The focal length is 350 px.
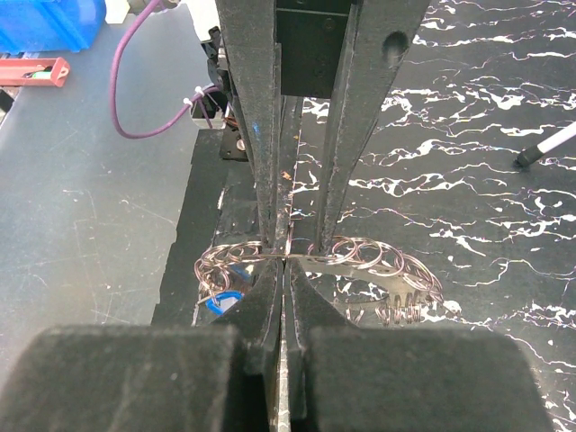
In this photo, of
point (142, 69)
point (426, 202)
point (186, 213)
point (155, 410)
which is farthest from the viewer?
point (142, 69)

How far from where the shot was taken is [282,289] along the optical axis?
0.107 m

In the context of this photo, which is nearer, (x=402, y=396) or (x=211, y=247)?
(x=402, y=396)

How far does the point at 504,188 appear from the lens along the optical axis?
43.8cm

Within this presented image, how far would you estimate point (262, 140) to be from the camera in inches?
4.97

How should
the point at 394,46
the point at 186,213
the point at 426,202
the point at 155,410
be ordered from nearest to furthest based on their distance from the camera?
the point at 155,410, the point at 394,46, the point at 426,202, the point at 186,213

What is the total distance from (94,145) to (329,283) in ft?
1.435

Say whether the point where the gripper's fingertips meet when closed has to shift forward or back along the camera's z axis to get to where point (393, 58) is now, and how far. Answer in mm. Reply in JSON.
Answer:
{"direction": "back", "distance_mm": 38}

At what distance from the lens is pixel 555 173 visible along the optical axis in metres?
0.437

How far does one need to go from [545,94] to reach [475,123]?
0.110 meters

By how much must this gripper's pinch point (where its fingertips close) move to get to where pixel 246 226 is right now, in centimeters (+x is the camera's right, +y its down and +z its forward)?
(-5.5, -1.1, 32.0)

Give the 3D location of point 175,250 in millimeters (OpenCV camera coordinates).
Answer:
(-149, 41, 463)

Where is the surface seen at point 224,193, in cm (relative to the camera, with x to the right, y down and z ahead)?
(-8.9, -3.6, 49.1)

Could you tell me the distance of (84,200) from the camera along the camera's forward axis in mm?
521

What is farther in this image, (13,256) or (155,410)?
(13,256)

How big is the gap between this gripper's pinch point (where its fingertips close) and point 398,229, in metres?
0.317

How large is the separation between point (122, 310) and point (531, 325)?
47.0cm

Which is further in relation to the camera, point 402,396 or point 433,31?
point 433,31

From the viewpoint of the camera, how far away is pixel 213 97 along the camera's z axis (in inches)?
22.36

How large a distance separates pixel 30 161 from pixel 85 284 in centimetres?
26.3

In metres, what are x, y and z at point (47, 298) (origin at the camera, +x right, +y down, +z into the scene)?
(-0.319, 0.104, 0.461)

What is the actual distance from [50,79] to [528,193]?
2.545 feet

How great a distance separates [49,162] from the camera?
0.564 m

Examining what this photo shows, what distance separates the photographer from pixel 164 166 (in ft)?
1.723

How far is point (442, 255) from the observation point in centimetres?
41.4

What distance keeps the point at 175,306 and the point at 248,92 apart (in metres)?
0.367

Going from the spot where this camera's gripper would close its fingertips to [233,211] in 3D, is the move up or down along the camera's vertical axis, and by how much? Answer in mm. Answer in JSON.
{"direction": "up", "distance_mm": 31}
